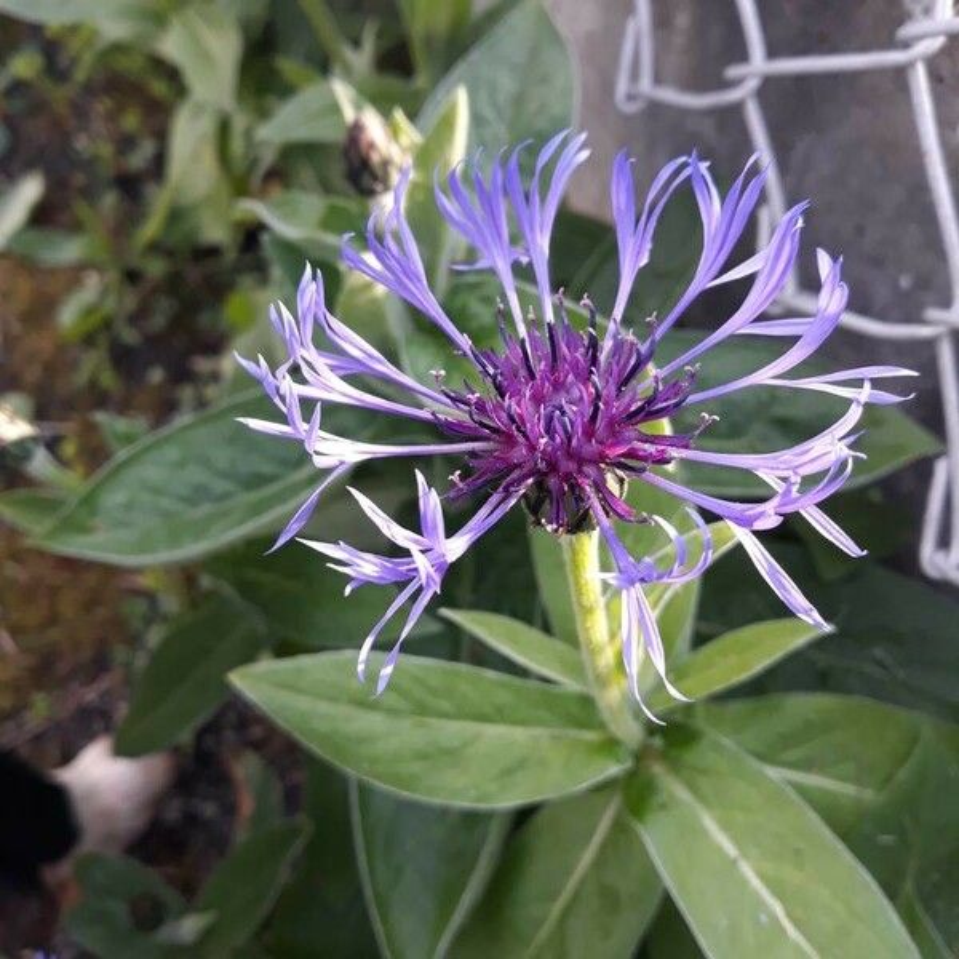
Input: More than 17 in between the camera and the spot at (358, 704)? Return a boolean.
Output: False
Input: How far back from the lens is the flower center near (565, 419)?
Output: ~6.4 in
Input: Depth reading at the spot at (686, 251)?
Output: ~9.4 in
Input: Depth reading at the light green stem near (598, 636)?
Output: ~7.2 in
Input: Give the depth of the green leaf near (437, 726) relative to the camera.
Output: ~7.8 in
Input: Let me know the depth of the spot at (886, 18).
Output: ~8.0 in
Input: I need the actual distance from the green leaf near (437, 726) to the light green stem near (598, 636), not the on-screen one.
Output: ~1.0 in
